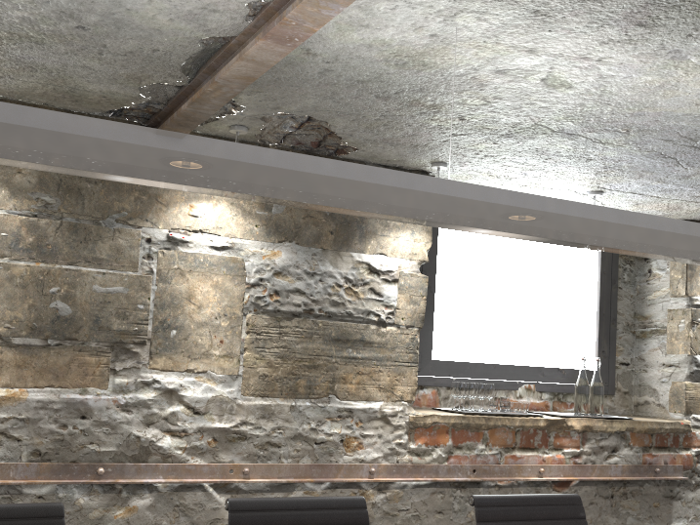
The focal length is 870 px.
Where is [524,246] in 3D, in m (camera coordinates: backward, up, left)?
(-4.62, 0.09, -0.94)

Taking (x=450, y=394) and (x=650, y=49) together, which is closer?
(x=650, y=49)

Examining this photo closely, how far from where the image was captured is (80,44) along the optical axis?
8.40ft

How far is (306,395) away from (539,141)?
1391mm

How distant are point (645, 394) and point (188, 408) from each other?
2666mm

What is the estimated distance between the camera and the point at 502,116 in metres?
3.00

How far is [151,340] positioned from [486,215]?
1.64m

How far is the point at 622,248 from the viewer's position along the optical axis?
94.2 inches

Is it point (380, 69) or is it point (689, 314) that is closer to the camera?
point (380, 69)

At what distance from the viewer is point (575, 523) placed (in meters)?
3.12

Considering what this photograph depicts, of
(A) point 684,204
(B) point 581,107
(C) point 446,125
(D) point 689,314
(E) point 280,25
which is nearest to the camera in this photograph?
(E) point 280,25

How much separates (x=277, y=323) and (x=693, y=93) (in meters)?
1.81

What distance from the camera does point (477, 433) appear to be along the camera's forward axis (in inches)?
155

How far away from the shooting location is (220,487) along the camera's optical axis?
341 cm

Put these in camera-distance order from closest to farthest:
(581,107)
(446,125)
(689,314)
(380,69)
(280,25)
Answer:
(280,25) → (380,69) → (581,107) → (446,125) → (689,314)

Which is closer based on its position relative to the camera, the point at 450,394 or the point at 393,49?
the point at 393,49

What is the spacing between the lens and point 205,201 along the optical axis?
3.47 m

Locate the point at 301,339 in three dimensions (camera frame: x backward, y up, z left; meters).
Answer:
(-3.60, -0.32, 0.20)

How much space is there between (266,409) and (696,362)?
2419mm

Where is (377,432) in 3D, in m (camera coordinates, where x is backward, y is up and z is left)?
(-3.71, -0.73, -0.12)

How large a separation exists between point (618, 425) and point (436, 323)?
1.03 metres

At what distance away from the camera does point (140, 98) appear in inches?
121

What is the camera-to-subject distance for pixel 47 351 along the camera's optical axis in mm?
3167
